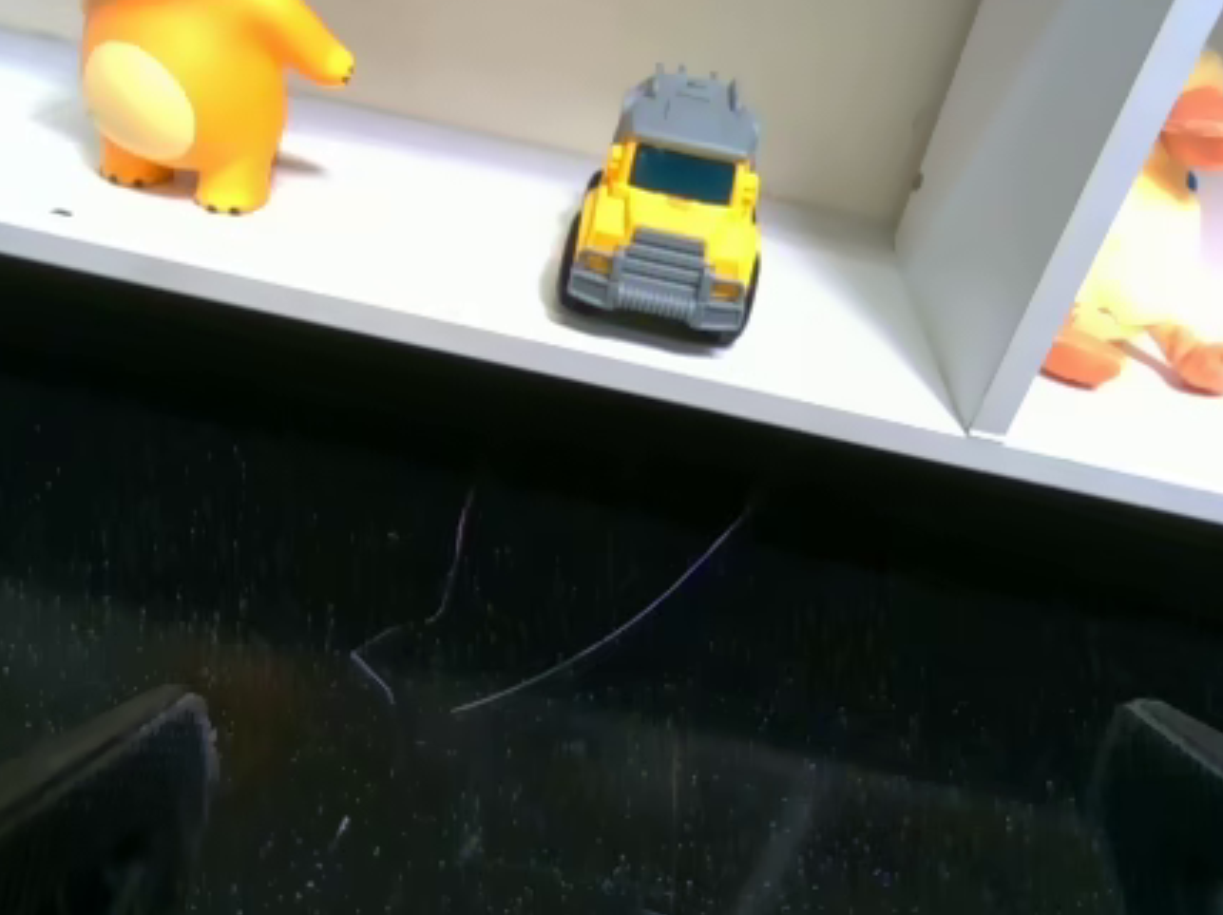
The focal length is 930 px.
Input: If a scanner read the photo column by column starting from the right, which would it reach first: the orange duck at x=195, y=75 or the soft duck at x=1147, y=246?
Output: the soft duck
Input: Sweeping your eyes across this photo in one direction, from which side, left or right, should you start so that the truck is seen before the orange duck at x=195, y=75?
Output: right
Input: If you crop this photo a little at a time from the top edge, which of the orange duck at x=195, y=75 or the soft duck at x=1147, y=246 gets cut off first?
Output: the orange duck
Input: If the soft duck at x=1147, y=246 were turned to face the truck, would it be facing to the left or right in the photo?
Output: left
Input: If a loop walks image rows from top to bottom, which of the soft duck at x=1147, y=246 or the orange duck at x=195, y=75 does it hit last?
Output: the soft duck
